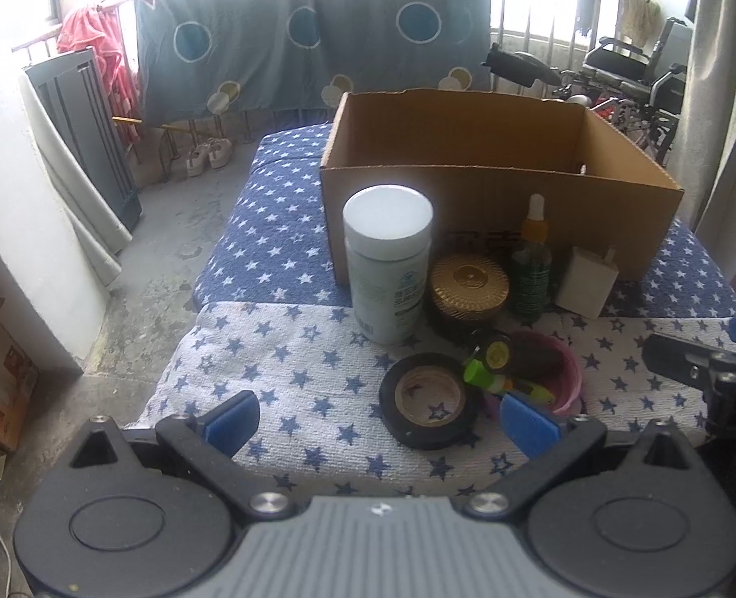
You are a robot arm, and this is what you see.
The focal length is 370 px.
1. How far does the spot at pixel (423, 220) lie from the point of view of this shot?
That's 20.7 centimeters.
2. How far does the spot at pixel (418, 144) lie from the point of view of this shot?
That's 43.4 centimeters.
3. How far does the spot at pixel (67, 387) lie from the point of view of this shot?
That's 80.4 centimeters.
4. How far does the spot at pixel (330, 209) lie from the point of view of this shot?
That's 26.7 centimeters.
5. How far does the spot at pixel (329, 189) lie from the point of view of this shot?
That's 25.6 centimeters.
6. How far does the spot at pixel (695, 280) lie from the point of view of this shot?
That's 30.1 centimeters.
